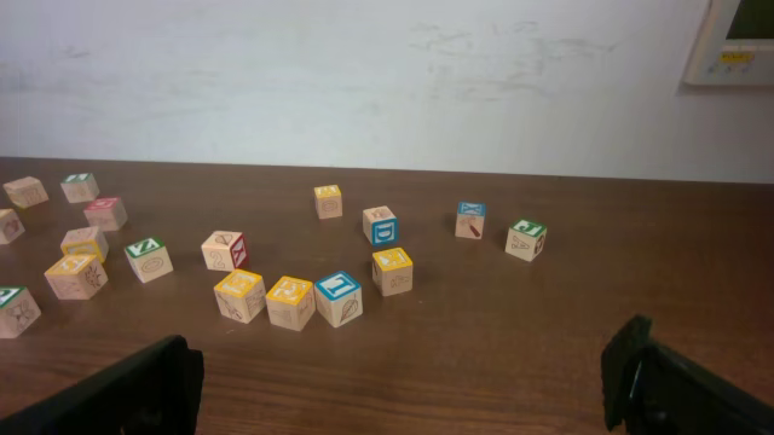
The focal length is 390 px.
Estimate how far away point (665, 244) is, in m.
0.45
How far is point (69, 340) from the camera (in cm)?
32.6
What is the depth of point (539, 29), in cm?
52.2
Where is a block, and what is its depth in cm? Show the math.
Position in the image: (292, 306)
Endpoints: (266, 297), (314, 309)
Span in the image = sqrt((314 - 266)**2 + (309 - 297)**2) = 49 px
Physical span ~ 4.2 cm
Distance from the camera = focal length * physical span / span in the image = 390 * 4.2 / 49 = 33.4 cm
